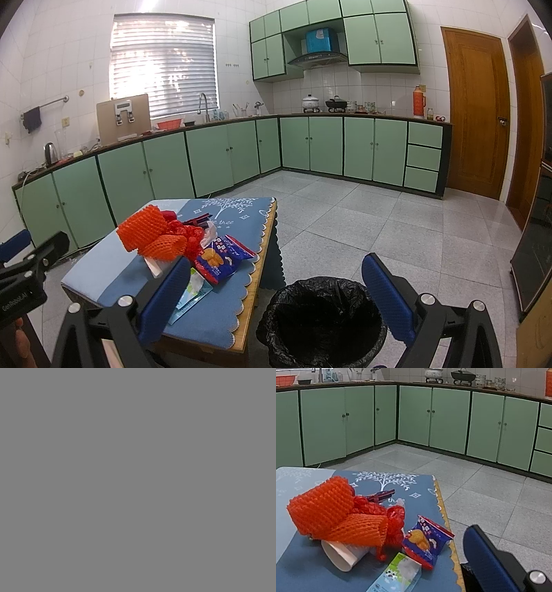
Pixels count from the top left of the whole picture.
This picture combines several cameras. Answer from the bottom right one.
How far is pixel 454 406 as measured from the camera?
2487 millimetres

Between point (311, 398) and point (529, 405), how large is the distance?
6.684 feet

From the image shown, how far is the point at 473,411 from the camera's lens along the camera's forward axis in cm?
239.0

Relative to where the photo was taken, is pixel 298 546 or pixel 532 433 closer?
pixel 298 546

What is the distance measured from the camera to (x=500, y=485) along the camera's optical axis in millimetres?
2067

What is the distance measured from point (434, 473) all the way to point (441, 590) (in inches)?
73.47

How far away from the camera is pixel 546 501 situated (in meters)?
1.80

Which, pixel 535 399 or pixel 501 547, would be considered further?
pixel 535 399

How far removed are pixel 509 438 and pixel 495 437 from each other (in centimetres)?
16.1

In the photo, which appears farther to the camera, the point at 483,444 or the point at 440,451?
the point at 440,451

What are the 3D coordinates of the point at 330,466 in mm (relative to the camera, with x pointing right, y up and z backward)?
(-816, 128, -2203)

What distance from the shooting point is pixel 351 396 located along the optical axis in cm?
216.6

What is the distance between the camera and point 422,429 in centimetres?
280.8

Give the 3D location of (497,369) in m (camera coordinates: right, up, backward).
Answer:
(1.081, 1.306, -2.560)

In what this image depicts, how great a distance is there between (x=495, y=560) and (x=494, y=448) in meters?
2.48

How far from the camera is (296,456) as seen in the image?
184.2 cm

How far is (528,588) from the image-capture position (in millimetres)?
75
